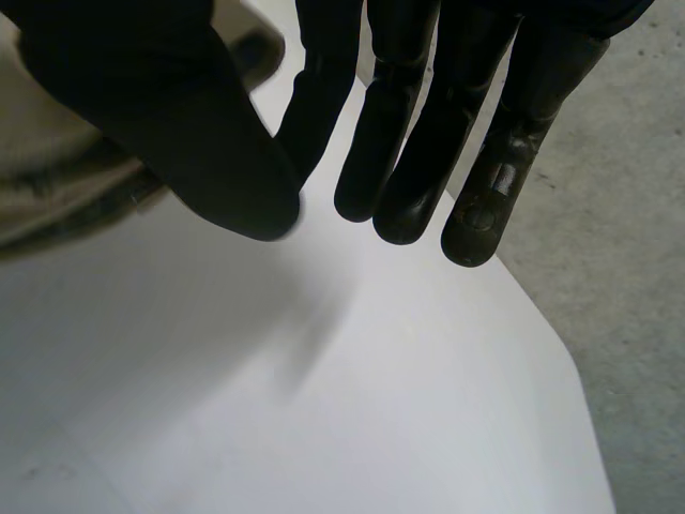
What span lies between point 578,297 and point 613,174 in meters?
0.181

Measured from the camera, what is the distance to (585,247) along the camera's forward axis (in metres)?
0.578

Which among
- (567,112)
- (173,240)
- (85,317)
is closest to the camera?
(85,317)

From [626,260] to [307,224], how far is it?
0.519 meters

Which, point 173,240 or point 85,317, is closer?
point 85,317

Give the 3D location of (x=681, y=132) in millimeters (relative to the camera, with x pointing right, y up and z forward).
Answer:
(401, 142, 489)

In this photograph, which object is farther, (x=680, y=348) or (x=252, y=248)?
(x=680, y=348)

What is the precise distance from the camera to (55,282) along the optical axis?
13.6cm

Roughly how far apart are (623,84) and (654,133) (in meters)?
0.070

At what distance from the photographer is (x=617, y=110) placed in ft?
1.667

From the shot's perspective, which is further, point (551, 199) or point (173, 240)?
point (551, 199)

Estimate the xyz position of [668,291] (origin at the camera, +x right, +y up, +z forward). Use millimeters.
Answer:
(437, -51, 554)

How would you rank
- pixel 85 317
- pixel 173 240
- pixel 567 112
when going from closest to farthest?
pixel 85 317 < pixel 173 240 < pixel 567 112

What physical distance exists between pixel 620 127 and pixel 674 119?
0.174ft

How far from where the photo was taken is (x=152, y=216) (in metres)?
0.171

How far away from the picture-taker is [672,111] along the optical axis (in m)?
0.486

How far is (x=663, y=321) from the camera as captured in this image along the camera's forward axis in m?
0.570

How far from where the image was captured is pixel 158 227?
171mm

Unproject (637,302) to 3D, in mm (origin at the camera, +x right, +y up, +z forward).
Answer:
(411, -68, 575)

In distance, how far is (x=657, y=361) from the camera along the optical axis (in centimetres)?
59.0

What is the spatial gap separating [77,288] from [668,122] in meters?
0.614

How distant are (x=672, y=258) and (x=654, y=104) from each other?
19.7 cm

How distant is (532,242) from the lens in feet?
1.988
